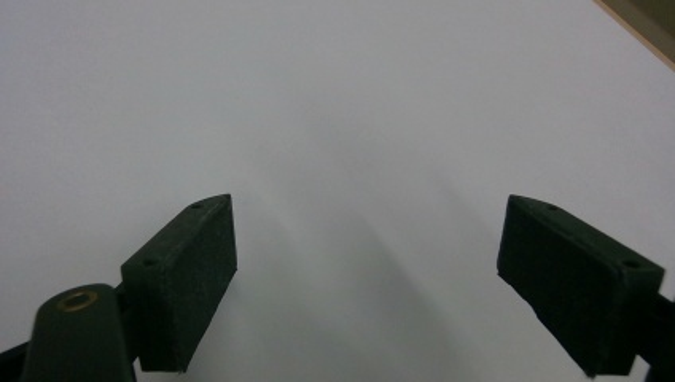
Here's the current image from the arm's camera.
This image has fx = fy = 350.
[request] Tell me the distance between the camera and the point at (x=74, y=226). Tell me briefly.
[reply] The depth is 4.0 inches.
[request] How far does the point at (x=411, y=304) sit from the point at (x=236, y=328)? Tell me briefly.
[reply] Roughly 2.4 inches in a straight line.
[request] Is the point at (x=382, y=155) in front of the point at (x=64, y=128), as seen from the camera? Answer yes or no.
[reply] No.
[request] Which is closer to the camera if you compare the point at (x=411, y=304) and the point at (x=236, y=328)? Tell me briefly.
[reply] It looks like the point at (x=236, y=328) is nearer.
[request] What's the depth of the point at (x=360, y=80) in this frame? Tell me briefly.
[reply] About 6.6 inches.
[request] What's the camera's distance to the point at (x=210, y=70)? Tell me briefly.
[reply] 5.6 inches, roughly.
